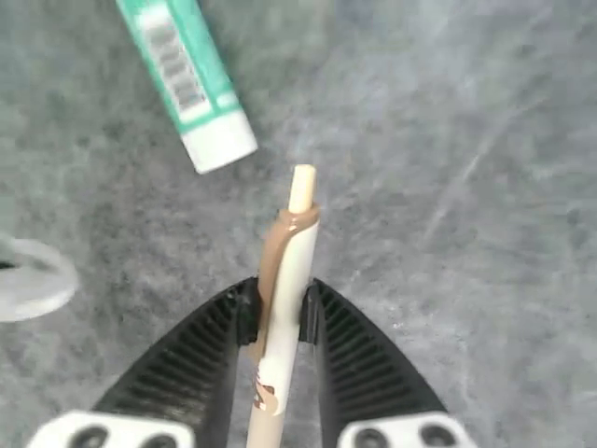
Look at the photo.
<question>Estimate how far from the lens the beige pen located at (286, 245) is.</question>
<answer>Around 4.7 inches</answer>
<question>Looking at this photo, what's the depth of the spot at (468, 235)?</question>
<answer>Around 5.4 inches</answer>
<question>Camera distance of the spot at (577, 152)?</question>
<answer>Around 5.0 inches</answer>
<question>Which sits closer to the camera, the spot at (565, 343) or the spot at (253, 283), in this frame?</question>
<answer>The spot at (253, 283)</answer>
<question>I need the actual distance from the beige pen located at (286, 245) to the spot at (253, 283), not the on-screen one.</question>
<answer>Around 0.7 inches</answer>
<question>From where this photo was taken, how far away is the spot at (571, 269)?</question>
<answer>Around 5.5 inches</answer>
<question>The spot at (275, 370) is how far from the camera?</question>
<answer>Around 5.1 inches</answer>
